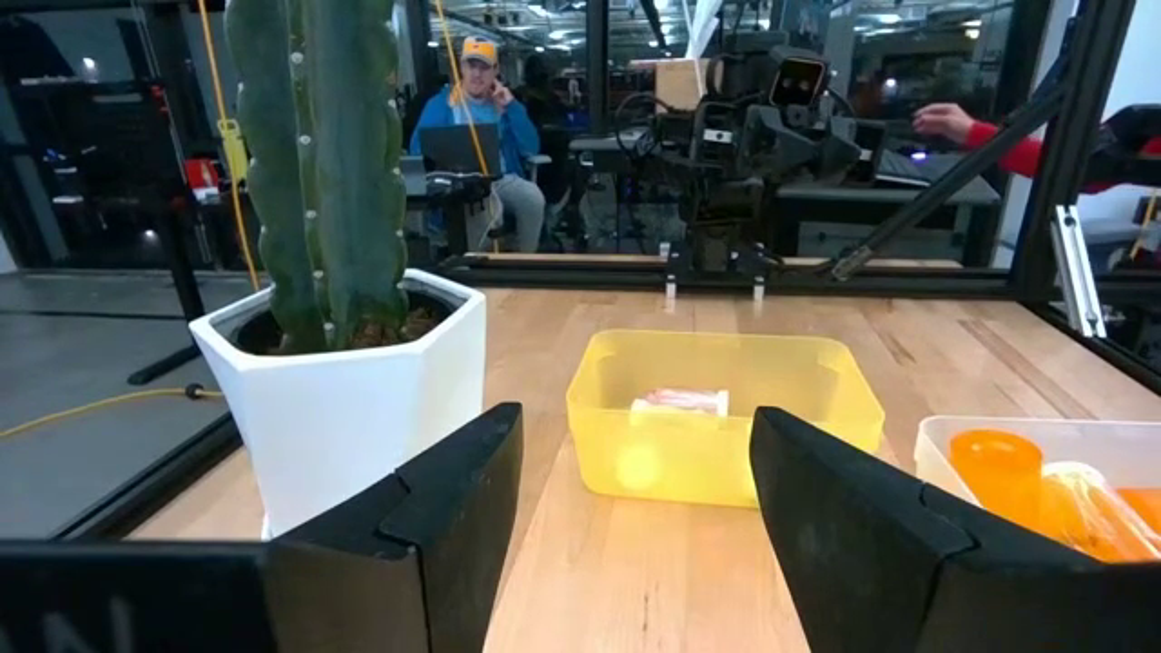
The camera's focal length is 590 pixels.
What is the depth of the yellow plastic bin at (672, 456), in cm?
34.1
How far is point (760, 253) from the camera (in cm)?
74.1
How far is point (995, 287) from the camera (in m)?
0.690
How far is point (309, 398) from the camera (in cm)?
26.2
